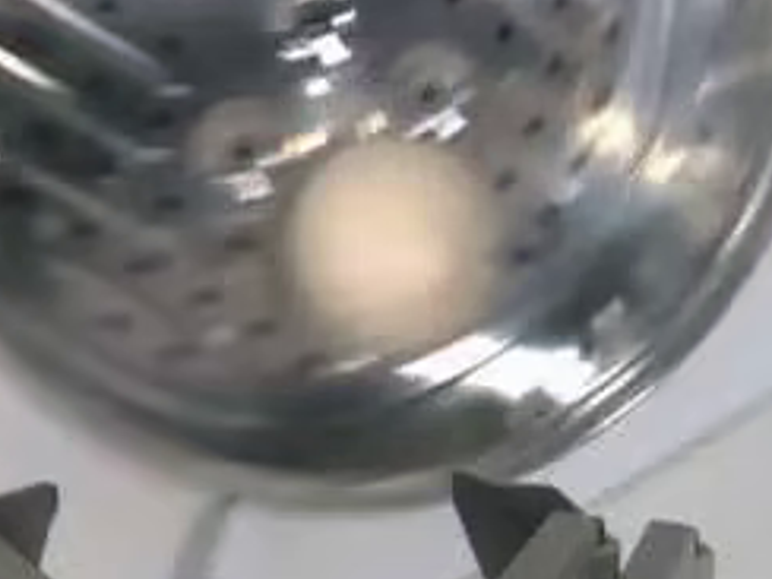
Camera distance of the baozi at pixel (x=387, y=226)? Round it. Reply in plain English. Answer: Relative to the camera, the baozi at pixel (x=387, y=226) sits at a depth of 35 cm.
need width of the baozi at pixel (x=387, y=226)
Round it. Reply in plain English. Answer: The baozi at pixel (x=387, y=226) is approximately 7 cm in width.
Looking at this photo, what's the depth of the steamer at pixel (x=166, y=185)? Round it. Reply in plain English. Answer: The camera sees the steamer at pixel (x=166, y=185) at a depth of 36 cm.
